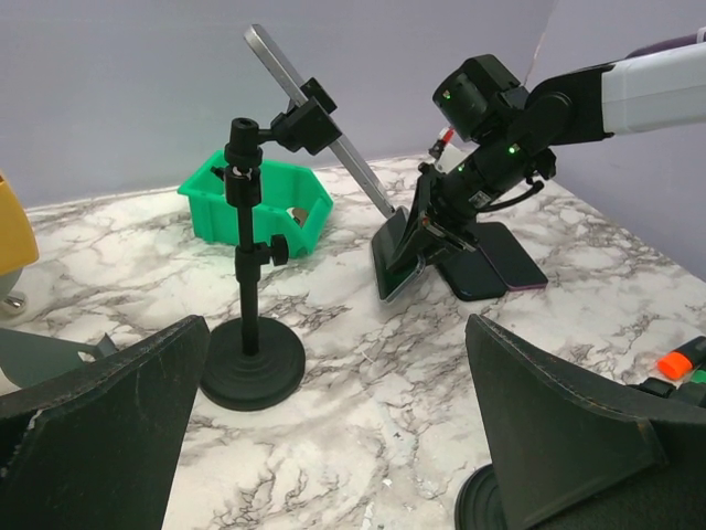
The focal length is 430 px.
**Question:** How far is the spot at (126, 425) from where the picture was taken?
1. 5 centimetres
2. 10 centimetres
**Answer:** 2

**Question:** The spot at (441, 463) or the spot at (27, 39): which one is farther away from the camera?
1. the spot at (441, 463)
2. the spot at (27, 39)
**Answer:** 2

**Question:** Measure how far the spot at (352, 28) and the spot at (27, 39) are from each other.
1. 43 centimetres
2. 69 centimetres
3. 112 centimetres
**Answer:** 1

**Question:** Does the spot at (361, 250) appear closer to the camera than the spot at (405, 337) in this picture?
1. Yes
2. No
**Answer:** 2

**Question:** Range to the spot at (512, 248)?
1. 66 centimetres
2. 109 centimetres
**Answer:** 1

